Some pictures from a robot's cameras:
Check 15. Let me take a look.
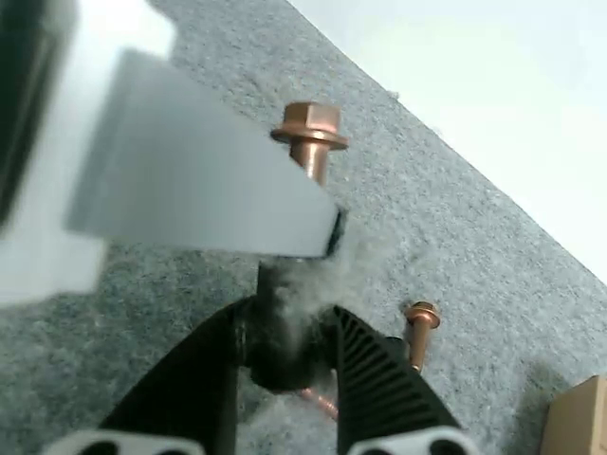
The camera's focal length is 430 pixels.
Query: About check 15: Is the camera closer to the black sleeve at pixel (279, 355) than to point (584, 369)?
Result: yep
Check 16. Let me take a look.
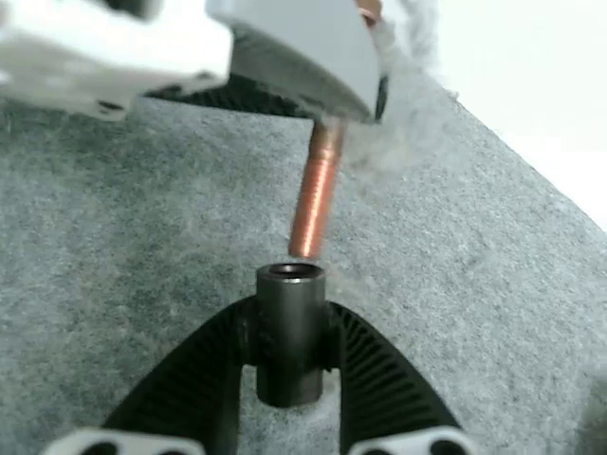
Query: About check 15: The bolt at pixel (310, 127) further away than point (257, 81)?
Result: nope
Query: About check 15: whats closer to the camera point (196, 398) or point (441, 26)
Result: point (196, 398)
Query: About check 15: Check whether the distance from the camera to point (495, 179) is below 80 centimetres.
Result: yep
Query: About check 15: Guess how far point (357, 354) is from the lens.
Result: 10.4 centimetres
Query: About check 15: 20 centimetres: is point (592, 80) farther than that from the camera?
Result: yep
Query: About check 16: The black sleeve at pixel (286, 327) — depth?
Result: 11.1 centimetres
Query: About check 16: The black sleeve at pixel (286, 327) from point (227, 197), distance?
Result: 15.0 centimetres
